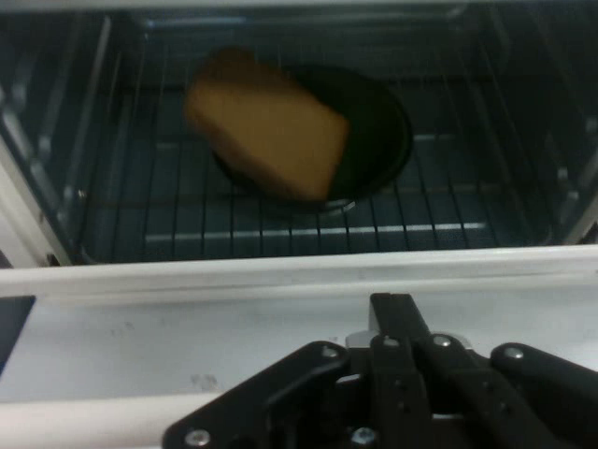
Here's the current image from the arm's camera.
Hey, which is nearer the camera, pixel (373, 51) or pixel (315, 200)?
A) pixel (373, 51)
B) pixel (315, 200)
B)
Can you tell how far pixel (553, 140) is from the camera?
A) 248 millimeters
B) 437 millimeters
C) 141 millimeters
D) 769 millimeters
B)
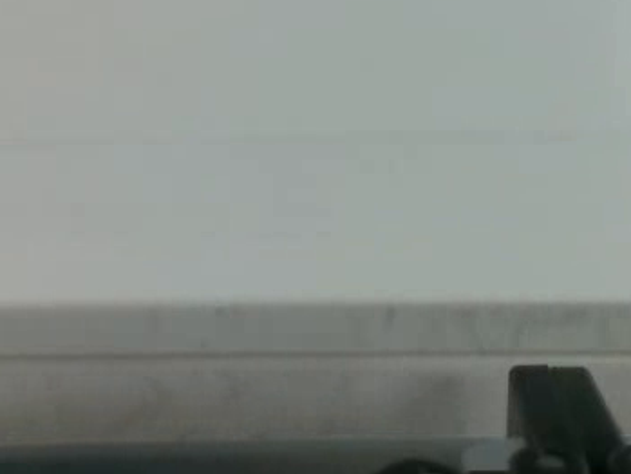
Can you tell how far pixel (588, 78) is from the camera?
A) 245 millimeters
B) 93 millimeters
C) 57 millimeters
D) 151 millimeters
A)
